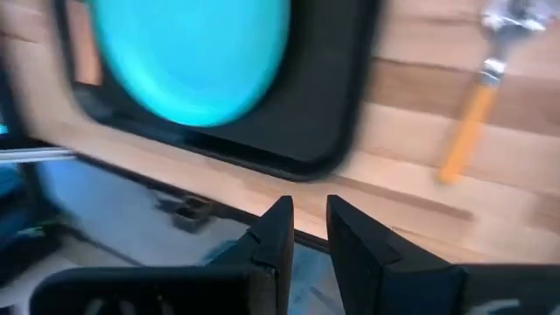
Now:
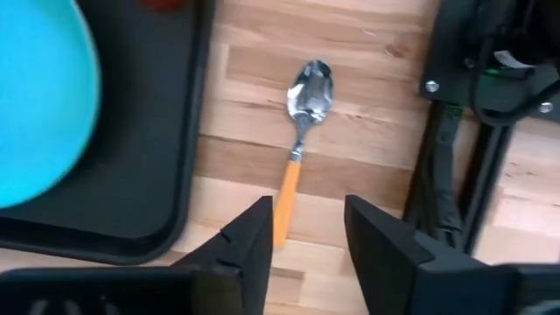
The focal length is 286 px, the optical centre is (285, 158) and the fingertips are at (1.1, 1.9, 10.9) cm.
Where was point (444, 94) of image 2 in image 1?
out of view
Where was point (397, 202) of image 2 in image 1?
out of view
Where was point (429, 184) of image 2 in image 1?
out of view
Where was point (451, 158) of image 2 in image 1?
out of view
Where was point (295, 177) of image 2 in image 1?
[484, 106]
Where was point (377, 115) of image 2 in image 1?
out of view
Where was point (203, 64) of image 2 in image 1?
out of view
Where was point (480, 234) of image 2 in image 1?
out of view
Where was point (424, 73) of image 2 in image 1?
out of view
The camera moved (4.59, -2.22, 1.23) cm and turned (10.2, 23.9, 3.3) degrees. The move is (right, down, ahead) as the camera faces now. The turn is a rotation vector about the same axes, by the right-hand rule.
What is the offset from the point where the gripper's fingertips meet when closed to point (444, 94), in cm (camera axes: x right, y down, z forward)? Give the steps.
Same point in image 1: out of view, so can't triangulate
Depth ≈ 25.3 cm
Right of the camera ≈ 14.3 cm
Down from the camera ≈ -5.7 cm
From the fingertips = (right, down, depth) − fingertips = (14.3, -5.7, 25.3) − (1.1, 1.9, 10.9) = (13.2, -7.6, 14.4) cm
If I closed now, would that point be between the fingertips? no
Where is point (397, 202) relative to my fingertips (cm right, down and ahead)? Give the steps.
Same point in image 1: out of view, so can't triangulate
Depth ≈ 29.6 cm
Right of the camera = (x − centre x) × depth ÷ focal length = (397 − 285) × 29.6 ÷ 286 = 11.6 cm
Down from the camera = (y − centre y) × depth ÷ focal length = (202 − 158) × 29.6 ÷ 286 = 4.6 cm
From the fingertips = (right, down, depth) − fingertips = (11.6, 4.6, 29.6) − (1.1, 1.9, 10.9) = (10.5, 2.7, 18.7) cm
If I closed now, would that point be between the fingertips? no
